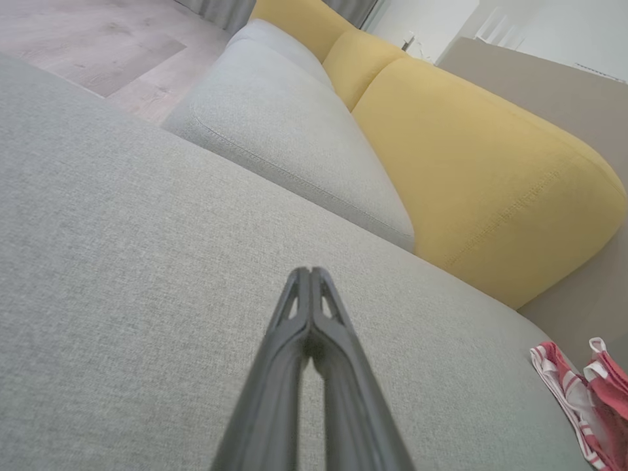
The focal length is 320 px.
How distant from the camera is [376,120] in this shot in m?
1.285

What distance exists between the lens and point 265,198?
1.188ft

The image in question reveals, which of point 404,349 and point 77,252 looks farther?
point 404,349

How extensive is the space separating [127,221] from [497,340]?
450 mm

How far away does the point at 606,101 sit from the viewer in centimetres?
86.3

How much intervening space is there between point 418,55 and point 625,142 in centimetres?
142.8

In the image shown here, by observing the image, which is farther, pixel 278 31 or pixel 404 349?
pixel 278 31

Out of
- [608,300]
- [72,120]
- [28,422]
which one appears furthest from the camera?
[608,300]

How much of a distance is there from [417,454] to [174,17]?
3078 mm

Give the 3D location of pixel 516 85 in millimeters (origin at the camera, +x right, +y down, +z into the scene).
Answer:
(735, -546, 1174)

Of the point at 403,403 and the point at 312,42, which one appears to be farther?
the point at 312,42

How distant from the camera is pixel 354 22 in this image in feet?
10.660

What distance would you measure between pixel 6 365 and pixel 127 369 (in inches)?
1.90

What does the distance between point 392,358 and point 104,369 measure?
0.680 feet

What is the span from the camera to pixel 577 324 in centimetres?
70.5

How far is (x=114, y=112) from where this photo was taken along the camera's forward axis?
0.339 metres

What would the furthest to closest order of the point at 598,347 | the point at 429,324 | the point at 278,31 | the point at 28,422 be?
the point at 278,31
the point at 598,347
the point at 429,324
the point at 28,422

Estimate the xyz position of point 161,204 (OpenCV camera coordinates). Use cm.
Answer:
(-12.1, -2.4, 25.1)

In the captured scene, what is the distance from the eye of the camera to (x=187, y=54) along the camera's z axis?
1928 millimetres

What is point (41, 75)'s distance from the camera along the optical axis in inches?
12.42

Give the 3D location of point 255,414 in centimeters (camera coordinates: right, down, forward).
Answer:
(-1.1, 3.2, 5.6)

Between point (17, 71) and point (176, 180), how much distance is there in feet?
0.650

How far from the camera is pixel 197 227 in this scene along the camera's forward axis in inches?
9.96
